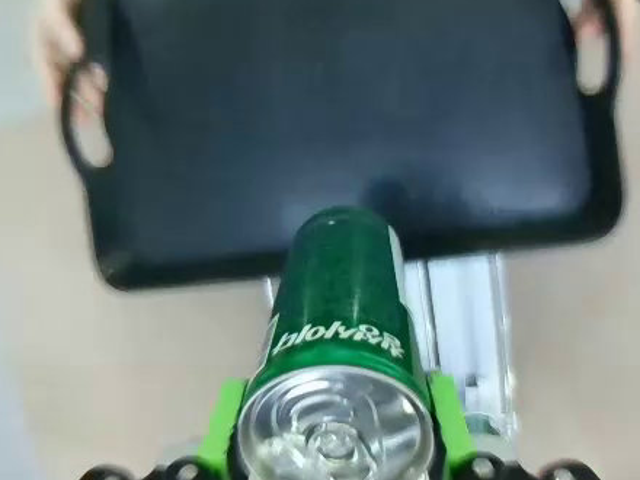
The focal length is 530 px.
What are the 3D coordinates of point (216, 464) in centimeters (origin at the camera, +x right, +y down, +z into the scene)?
(-2.2, 4.7, 10.3)

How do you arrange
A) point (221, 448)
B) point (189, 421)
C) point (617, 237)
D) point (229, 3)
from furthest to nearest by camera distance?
point (189, 421) → point (617, 237) → point (229, 3) → point (221, 448)

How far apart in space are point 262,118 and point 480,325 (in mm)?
332

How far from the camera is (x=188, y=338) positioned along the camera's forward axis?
64.1 cm

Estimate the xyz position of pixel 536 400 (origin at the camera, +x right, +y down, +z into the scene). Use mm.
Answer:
(246, 185, 552)

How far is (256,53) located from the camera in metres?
0.373

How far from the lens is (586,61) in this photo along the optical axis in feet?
1.637

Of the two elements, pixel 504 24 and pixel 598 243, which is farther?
pixel 598 243

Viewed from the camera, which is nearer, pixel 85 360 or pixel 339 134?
pixel 339 134

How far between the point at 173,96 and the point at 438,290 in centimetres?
33.9

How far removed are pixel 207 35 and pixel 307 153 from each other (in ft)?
0.405

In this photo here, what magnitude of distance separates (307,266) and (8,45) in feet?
6.974

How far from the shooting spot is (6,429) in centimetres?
193.2

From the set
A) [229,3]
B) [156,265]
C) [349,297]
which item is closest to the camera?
[349,297]

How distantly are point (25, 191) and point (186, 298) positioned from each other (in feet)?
0.995

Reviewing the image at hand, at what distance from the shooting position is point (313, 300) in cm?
14.9

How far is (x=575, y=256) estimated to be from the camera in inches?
20.75

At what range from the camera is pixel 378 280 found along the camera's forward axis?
0.528 ft

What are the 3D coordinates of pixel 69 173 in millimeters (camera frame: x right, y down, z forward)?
(-342, -89, 662)

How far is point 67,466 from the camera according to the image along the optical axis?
724 mm

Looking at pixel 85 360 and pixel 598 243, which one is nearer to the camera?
pixel 598 243

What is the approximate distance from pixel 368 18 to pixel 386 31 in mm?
16

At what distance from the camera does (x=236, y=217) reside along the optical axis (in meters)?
0.392
